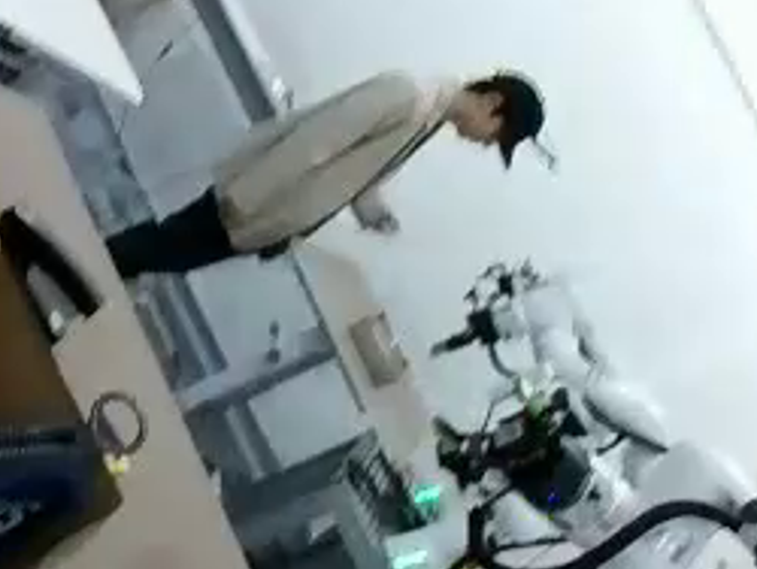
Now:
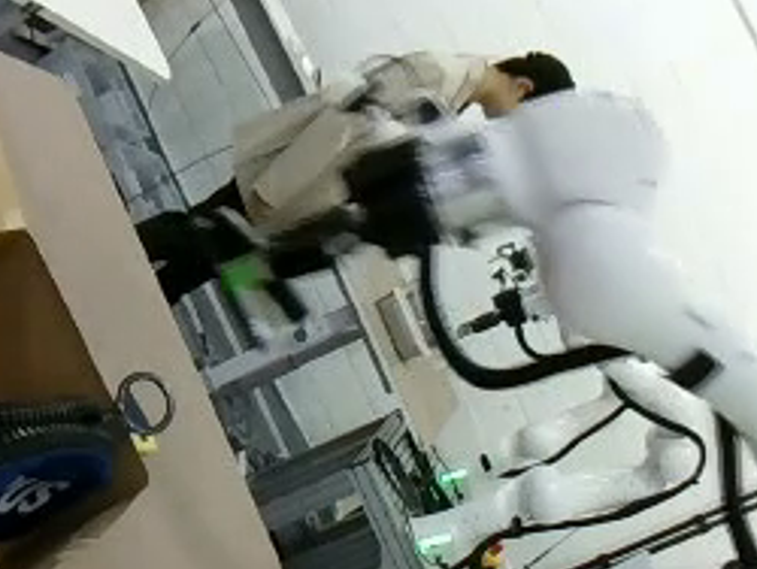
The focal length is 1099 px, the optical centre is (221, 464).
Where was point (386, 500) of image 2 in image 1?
[360, 519]
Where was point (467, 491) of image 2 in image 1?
[442, 510]
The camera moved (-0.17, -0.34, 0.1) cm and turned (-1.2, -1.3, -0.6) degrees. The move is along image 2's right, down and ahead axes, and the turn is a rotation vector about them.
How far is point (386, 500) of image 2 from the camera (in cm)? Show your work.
Match in image 1: (360, 519)
Lens distortion: small
Corrected for the turn = (360, 519) rotated by (1.2, 1.3, 0.6) degrees = (385, 498)
Shift in y = 498 - 500 = -2 px, too small to triangulate
Depth ≈ 256.7 cm
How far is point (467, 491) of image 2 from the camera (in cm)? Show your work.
Match in image 1: (442, 510)
Lens distortion: small
Corrected for the turn = (442, 510) rotated by (1.2, 1.3, 0.6) degrees = (468, 490)
Shift in x = 468 - 467 = 1 px, too small to triangulate
Depth ≈ 282.7 cm
